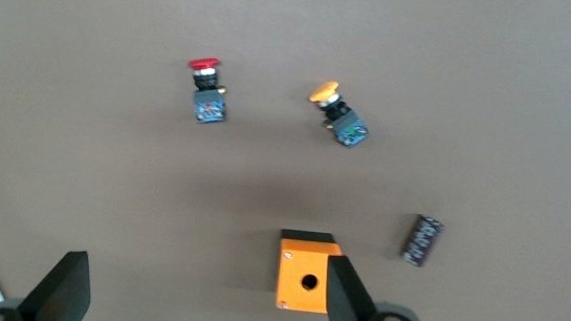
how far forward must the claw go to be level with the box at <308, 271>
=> 310 mm.
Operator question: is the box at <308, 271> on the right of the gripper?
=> Yes.
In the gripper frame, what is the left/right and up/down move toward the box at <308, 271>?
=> 99 mm to the right / 165 mm down.
